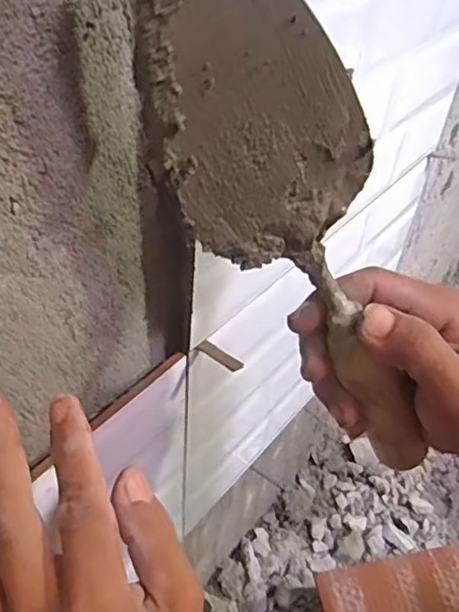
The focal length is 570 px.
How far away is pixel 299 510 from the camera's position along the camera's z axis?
2.773ft

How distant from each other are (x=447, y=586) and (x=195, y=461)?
1.440 ft

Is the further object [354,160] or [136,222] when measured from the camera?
[136,222]

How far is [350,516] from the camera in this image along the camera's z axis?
0.858m

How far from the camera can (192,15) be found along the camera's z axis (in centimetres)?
20.3

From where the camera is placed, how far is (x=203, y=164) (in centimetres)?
24.8

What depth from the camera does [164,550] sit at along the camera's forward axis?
263 millimetres

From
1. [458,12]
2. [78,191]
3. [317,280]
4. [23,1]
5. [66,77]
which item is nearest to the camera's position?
[23,1]

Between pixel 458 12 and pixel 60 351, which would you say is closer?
pixel 60 351

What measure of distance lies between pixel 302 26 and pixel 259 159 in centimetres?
5.5

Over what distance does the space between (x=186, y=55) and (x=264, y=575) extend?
2.311 ft

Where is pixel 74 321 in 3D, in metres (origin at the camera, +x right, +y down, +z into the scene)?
(-0.079, 0.009, 0.293)

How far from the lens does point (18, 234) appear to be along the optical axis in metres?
0.241

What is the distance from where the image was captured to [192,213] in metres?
0.264

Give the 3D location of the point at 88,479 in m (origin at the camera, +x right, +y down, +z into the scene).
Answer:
(-0.060, 0.074, 0.238)

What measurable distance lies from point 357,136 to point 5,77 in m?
0.147

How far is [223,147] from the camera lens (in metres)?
0.245

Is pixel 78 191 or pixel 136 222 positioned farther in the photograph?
pixel 136 222

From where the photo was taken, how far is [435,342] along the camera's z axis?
0.275 meters

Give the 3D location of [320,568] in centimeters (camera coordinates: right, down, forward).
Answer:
(12.8, 37.1, 78.8)

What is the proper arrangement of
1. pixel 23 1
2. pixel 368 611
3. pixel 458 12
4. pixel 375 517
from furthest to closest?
pixel 375 517 → pixel 368 611 → pixel 458 12 → pixel 23 1

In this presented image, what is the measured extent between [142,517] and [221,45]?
20.3 centimetres

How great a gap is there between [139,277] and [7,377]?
9.1 cm
